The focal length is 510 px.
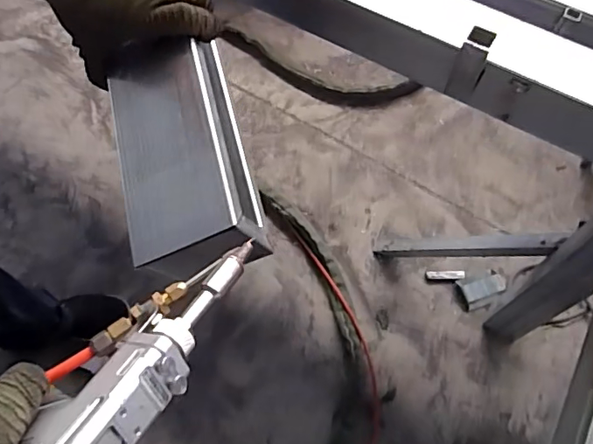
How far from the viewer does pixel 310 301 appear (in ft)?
4.046

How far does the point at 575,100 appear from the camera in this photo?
0.595 metres

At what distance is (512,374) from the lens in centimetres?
117.5

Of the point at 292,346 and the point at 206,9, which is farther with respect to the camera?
the point at 292,346

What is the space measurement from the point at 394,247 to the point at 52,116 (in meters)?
1.000

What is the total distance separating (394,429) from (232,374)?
37.3 centimetres

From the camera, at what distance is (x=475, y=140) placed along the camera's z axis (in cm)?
142.7

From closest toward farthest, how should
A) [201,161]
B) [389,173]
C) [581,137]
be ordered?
[201,161]
[581,137]
[389,173]

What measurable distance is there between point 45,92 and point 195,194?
1.264 metres

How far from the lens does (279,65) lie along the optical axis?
4.940 feet

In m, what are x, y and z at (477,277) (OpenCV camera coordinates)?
(0.429, 0.133, 1.255)

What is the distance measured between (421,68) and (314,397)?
0.749 metres

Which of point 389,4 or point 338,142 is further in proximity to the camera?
point 338,142

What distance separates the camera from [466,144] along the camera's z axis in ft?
4.672

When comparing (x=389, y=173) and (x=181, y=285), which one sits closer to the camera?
(x=181, y=285)

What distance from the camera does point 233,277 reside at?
0.359 m

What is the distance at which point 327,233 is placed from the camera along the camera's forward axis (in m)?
1.313

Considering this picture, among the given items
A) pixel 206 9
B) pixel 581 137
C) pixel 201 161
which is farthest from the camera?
pixel 581 137

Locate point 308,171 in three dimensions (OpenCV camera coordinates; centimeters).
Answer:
(3.1, -13.7, 141.7)

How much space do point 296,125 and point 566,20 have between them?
2.735 feet

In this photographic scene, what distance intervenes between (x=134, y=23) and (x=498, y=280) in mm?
1056

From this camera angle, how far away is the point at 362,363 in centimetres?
116.4

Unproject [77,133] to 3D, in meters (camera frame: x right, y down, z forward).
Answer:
(-0.607, -0.246, 1.391)
